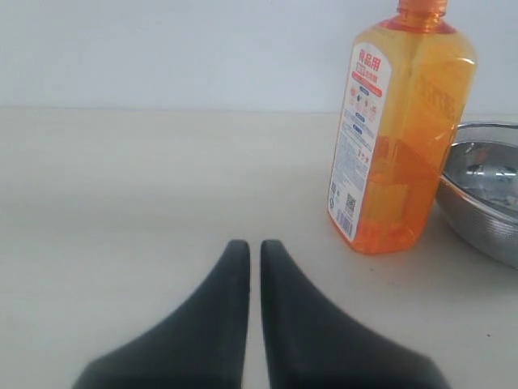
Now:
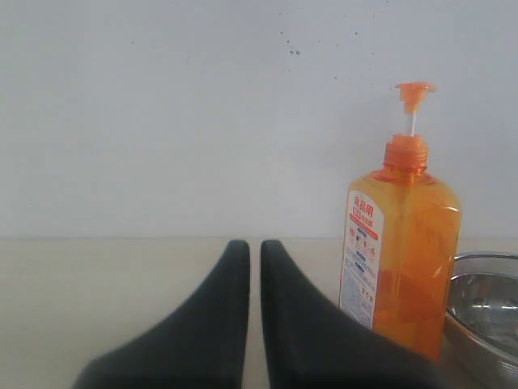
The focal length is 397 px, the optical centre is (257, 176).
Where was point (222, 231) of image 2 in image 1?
[213, 103]
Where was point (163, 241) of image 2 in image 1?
[151, 112]
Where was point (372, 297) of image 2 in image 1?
[368, 159]
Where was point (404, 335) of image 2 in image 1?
[396, 197]
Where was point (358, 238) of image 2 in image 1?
[359, 98]
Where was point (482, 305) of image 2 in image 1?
[477, 172]
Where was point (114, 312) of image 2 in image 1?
[103, 177]
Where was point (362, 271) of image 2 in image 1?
[360, 132]
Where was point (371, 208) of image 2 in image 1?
[378, 61]
